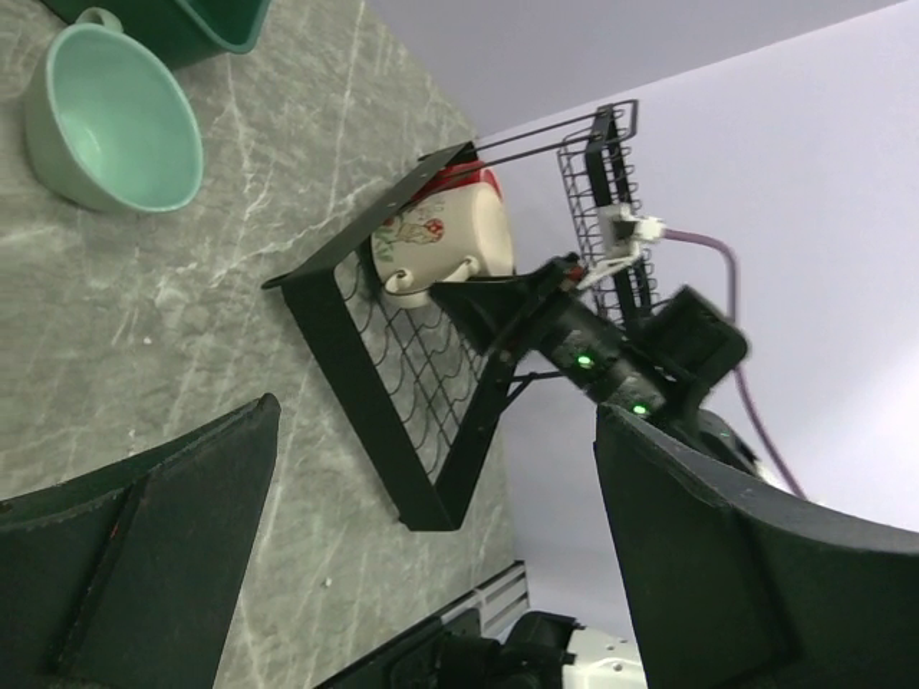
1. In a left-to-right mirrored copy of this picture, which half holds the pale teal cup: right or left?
Right.
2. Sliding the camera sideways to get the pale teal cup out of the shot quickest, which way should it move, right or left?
Right.
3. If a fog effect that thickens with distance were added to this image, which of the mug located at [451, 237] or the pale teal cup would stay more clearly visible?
The pale teal cup.
